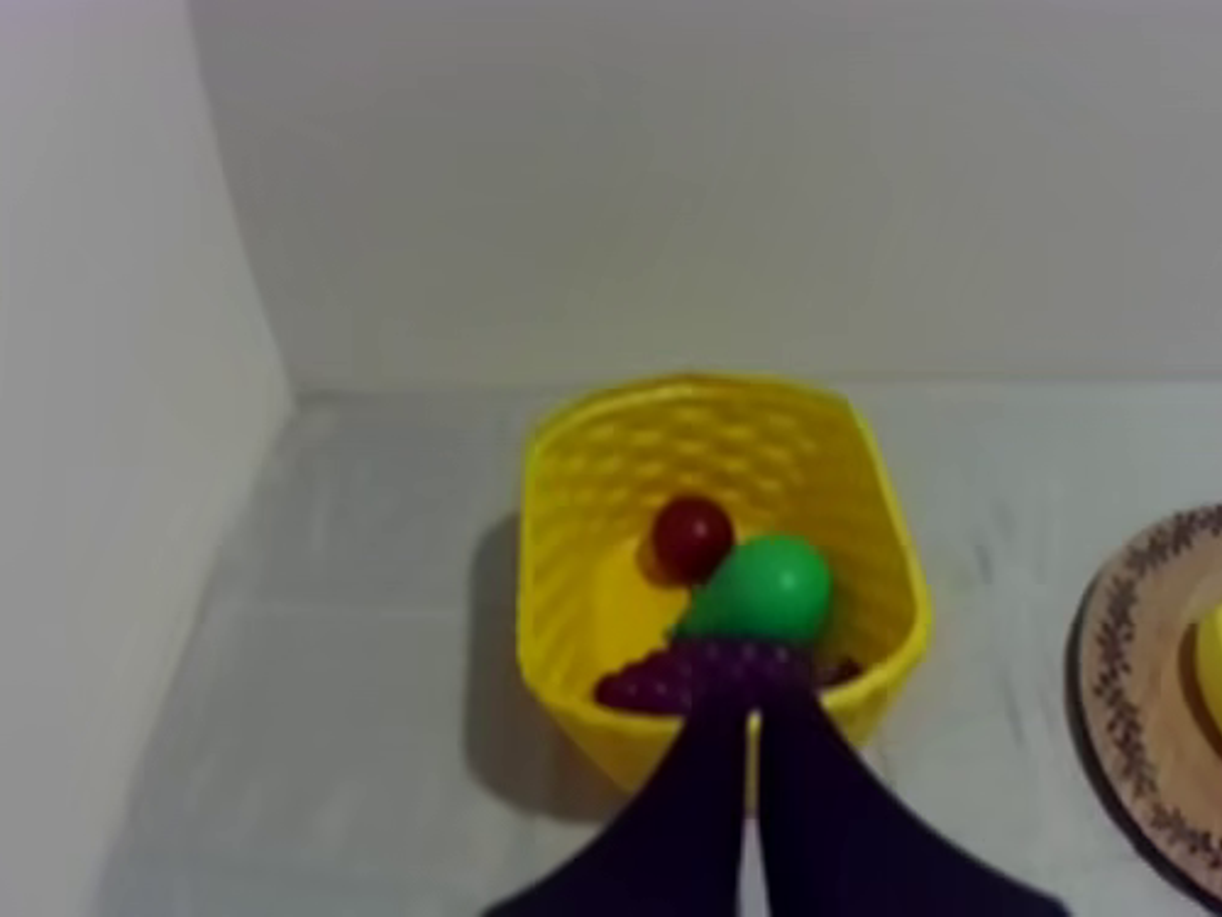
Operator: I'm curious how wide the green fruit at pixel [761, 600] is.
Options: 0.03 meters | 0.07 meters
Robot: 0.07 meters
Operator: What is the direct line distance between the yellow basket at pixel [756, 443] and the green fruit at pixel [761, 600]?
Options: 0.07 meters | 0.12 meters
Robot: 0.12 meters
